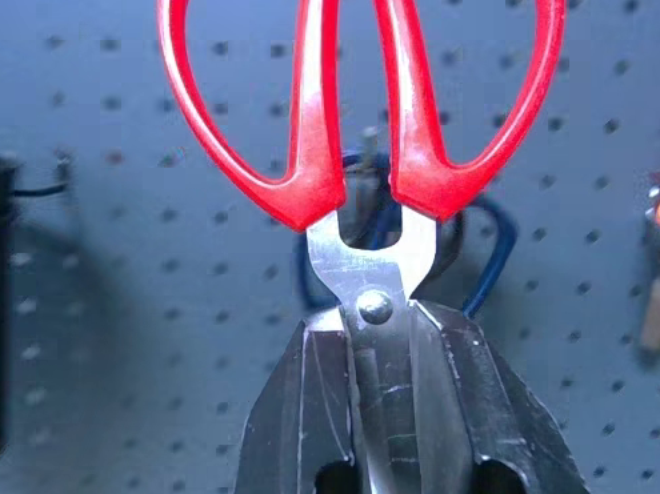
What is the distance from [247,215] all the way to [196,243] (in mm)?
27

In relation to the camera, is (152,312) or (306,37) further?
(152,312)

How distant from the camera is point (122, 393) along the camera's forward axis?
260 mm

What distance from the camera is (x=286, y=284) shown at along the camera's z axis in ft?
0.80

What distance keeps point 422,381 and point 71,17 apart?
21.8 centimetres

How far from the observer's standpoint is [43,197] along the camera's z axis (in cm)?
23.8

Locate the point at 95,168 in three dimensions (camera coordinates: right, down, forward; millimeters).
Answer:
(-104, -35, 235)

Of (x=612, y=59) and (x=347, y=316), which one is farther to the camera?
(x=612, y=59)

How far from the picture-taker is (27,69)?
228 mm

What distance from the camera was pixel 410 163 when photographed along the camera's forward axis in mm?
100

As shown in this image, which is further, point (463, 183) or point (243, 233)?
point (243, 233)

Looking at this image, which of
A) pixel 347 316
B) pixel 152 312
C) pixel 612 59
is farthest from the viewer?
pixel 152 312

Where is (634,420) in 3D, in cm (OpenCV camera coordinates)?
(15.1, 8.6, 25.2)

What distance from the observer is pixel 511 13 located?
21.7 cm

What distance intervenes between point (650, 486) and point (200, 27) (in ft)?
1.02

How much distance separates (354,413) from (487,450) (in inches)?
0.69

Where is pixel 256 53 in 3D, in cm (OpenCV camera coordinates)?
(-3.1, -8.1, 22.4)

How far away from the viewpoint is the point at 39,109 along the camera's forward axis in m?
0.23

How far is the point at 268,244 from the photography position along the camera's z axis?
239mm

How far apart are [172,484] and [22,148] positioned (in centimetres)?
18.2

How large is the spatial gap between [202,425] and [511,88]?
215mm

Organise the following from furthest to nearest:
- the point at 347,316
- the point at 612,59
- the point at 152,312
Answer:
the point at 152,312 → the point at 612,59 → the point at 347,316

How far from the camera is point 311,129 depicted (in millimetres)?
99
